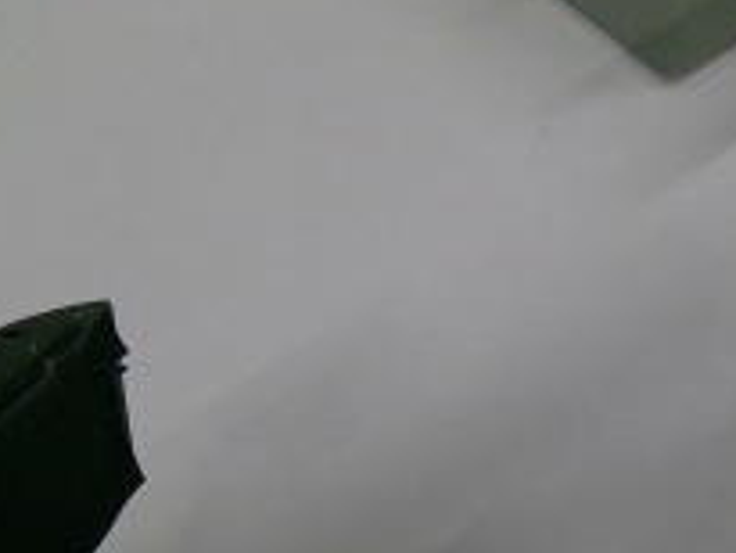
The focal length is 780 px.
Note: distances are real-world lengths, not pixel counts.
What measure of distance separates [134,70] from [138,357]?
92mm

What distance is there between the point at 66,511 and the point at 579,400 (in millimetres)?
83

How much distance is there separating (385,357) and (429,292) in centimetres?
1.6

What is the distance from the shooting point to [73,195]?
0.198 metres

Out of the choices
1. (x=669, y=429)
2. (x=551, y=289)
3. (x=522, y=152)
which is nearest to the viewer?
(x=669, y=429)

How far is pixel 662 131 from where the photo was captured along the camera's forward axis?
0.156 m

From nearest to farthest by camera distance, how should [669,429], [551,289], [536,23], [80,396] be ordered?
[80,396], [669,429], [551,289], [536,23]

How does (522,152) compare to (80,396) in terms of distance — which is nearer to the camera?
(80,396)

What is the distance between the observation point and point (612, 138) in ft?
0.522

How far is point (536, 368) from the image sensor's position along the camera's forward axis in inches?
5.33

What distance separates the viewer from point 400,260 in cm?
15.8

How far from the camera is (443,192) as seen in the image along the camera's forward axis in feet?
0.540

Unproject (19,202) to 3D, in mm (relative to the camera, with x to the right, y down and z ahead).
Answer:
(-84, -18, 202)

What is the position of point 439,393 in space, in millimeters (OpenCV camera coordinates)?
(13, 21, 138)

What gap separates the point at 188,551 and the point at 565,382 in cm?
7.2

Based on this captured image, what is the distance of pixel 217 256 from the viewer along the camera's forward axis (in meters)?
0.173

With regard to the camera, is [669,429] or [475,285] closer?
[669,429]

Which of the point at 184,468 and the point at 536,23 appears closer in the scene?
the point at 184,468

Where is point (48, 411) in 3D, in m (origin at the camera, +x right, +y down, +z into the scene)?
(-0.030, 0.013, 0.078)

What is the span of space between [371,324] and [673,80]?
0.083 m

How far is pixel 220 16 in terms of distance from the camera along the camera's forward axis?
223 millimetres

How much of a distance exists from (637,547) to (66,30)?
21.2cm

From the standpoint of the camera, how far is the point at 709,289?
133 mm
